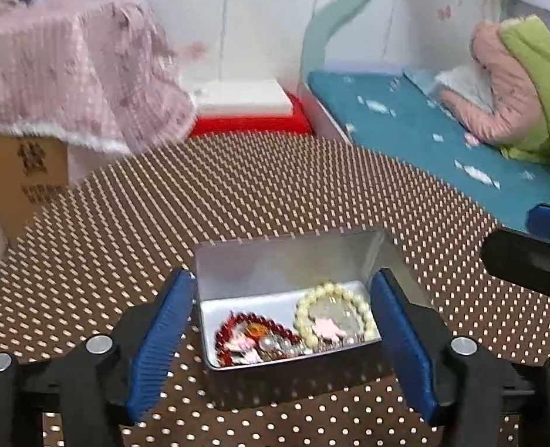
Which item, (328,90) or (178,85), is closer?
(178,85)

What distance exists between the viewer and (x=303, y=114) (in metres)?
1.471

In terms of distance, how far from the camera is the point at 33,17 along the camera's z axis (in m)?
0.688

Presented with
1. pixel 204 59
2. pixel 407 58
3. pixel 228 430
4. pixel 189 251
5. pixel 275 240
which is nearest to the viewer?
pixel 228 430

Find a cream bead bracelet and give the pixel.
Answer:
(335, 314)

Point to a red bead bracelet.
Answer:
[249,328]

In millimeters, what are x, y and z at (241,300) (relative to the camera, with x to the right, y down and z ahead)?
(-27, 63, 289)

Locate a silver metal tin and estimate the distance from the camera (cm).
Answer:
(281, 263), 27.1 cm

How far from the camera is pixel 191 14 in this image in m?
1.327

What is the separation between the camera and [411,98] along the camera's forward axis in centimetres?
147.8

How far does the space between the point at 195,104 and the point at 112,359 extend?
4.524ft

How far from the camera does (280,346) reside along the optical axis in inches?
10.20

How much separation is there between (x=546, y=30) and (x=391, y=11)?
2.491ft

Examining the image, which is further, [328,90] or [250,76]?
[250,76]

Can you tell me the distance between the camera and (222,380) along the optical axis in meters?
0.184

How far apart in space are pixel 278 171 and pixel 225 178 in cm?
6.8

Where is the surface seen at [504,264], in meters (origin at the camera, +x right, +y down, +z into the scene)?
(0.083, 0.017, 0.111)

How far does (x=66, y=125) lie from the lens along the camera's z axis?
0.797m

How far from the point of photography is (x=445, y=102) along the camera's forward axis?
1.412 m

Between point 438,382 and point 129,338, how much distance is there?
0.074 m
